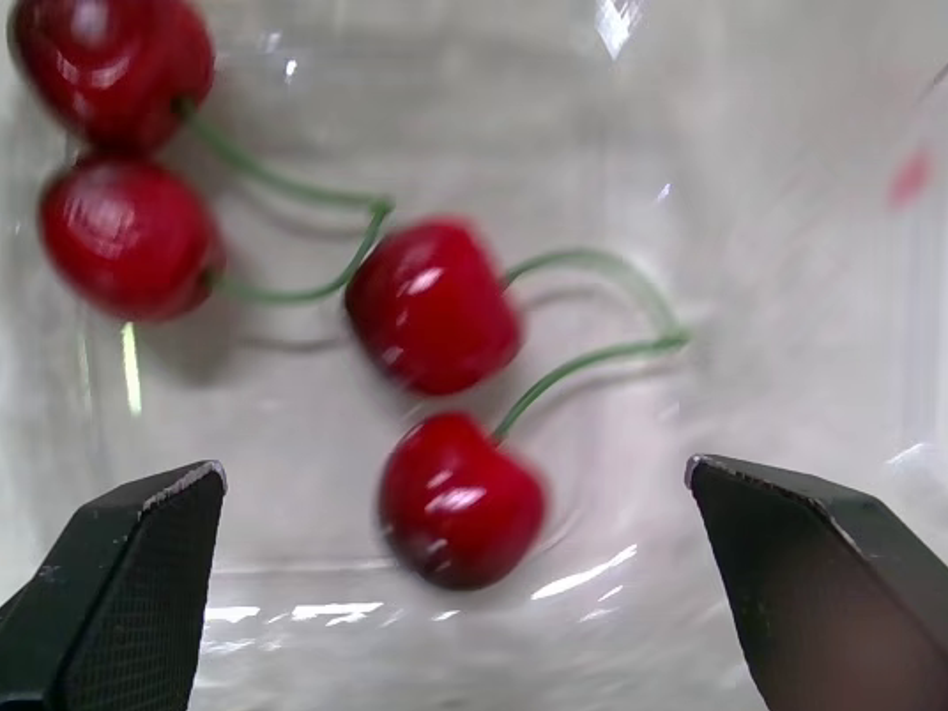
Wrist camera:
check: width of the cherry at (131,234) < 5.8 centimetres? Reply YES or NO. YES
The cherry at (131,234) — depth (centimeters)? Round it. 11
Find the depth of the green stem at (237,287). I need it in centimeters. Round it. 13
